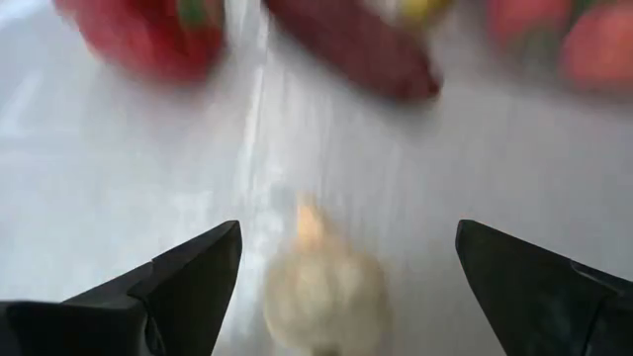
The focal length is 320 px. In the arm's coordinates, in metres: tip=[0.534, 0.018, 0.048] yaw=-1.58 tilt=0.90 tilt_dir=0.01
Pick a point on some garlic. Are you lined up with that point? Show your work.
Garlic: at (321, 287)
Going straight down, the gripper lands at: (344, 270)
Gap right in the image ≈ -0.010 m
Gap up in the image ≈ -0.007 m
Image right, in the arm's axes = (cos(yaw), sin(yaw)) = (cos(-1.58), sin(-1.58)) = (-0.009, -1.000)
Image up, in the arm's axes = (-sin(yaw), cos(yaw)) = (1.000, -0.009)
Move = gap right × image right + gap up × image up = -0.010 × (-0.009, -1.000) + (-0.007) × (1.000, -0.009) = (-0.007, 0.010) m
New position = tip + move = (0.534, 0.018) + (-0.007, 0.010) = (0.527, 0.028) m
Length of the move = √((-0.007)² + 0.010²) = 0.012 m
Lined up (within 0.02 m)? 0.012 < 0.02, so yes
